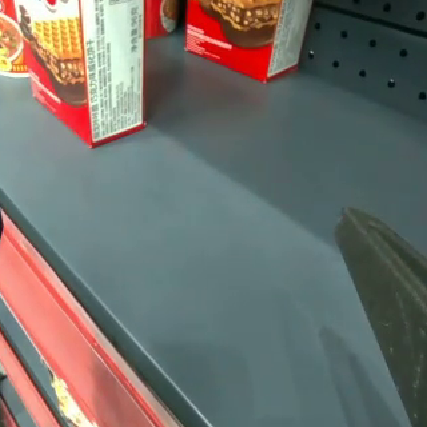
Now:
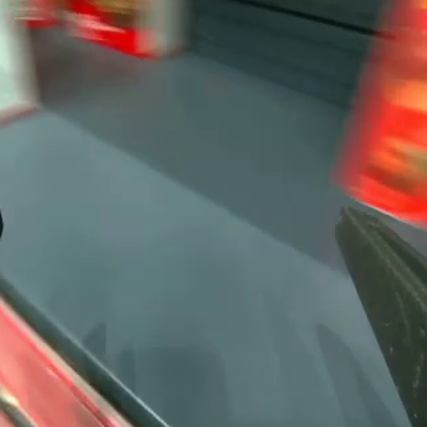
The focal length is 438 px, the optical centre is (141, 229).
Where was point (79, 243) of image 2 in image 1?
[210, 304]
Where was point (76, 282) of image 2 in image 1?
[211, 355]
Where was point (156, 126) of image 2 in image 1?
[283, 163]
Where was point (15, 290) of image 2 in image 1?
[140, 357]
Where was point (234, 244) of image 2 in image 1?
hidden
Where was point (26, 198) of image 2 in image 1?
[144, 239]
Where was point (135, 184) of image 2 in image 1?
[268, 235]
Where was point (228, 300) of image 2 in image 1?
[401, 404]
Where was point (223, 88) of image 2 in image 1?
[354, 122]
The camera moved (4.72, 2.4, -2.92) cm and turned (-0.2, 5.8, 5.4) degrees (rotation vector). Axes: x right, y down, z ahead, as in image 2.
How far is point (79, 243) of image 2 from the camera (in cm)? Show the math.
Same point in image 1: (210, 304)
Lens distortion: small
With the camera's turn undone = (210, 304) rotated by (0.2, -5.8, -5.4) degrees = (172, 297)
Disparity in x = 172 - 79 = 93 px
Pixels from centre = 172 - 141 = 31 px
Depth = (focal length · move right - pixels from centre · move ahead) / disparity = (438 · 4.72 - 31 · (-2.92)) / 93 = (2067.36 - (-90.52)) / 93 = 2157.88 / 93 = 23.2 cm
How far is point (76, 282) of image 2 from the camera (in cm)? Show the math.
Same point in image 1: (211, 355)
Lens distortion: small
With the camera's turn undone = (211, 355) rotated by (0.2, -5.8, -5.4) degrees = (177, 347)
Disparity in x = 177 - 76 = 101 px
Pixels from centre = 177 - 141 = 36 px
Depth = (focal length · move right - pixels from centre · move ahead) / disparity = (438 · 4.72 - 36 · (-2.92)) / 101 = (2067.36 - (-105.12)) / 101 = 2172.48 / 101 = 21.5 cm
